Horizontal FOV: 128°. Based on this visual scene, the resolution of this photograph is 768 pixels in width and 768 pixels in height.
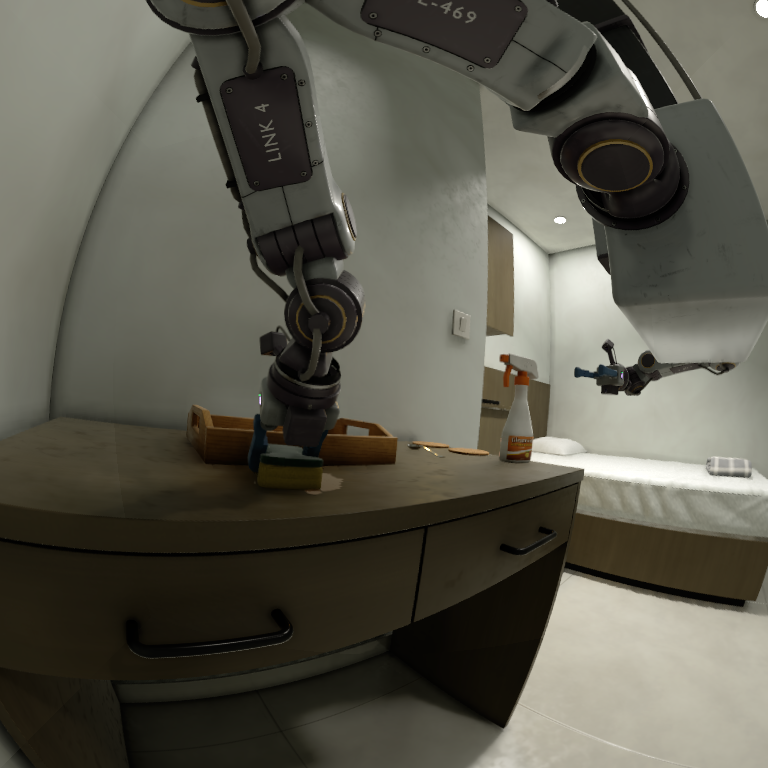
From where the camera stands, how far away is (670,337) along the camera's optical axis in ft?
0.928

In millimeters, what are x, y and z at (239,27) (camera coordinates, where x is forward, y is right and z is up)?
(89, -68, 169)

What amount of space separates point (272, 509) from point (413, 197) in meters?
1.047

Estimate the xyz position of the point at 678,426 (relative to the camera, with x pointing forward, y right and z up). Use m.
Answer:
(2.040, 2.360, -0.341)

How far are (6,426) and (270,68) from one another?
0.520 metres

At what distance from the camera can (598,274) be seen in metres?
2.728

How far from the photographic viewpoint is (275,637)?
0.638 feet

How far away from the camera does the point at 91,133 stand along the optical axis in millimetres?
304

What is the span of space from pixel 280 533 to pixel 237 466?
0.183 metres

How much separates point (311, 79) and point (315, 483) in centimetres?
33.6

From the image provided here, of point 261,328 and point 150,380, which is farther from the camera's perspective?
point 261,328

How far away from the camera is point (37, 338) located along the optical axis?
35.2 cm

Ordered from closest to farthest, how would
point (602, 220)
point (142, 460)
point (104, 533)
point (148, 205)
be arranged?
point (104, 533) < point (602, 220) < point (142, 460) < point (148, 205)

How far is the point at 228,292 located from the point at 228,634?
0.653m

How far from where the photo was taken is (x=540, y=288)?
3020 millimetres

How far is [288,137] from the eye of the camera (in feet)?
0.524

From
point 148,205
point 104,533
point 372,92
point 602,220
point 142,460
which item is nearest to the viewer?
point 104,533

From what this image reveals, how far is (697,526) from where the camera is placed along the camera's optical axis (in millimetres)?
1047

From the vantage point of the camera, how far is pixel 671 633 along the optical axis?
78.9 centimetres

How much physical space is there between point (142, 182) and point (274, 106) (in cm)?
67.1

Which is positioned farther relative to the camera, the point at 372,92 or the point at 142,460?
the point at 372,92

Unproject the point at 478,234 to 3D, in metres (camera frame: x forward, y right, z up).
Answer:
(1.211, 0.364, 0.576)

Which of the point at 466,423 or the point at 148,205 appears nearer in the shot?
the point at 148,205
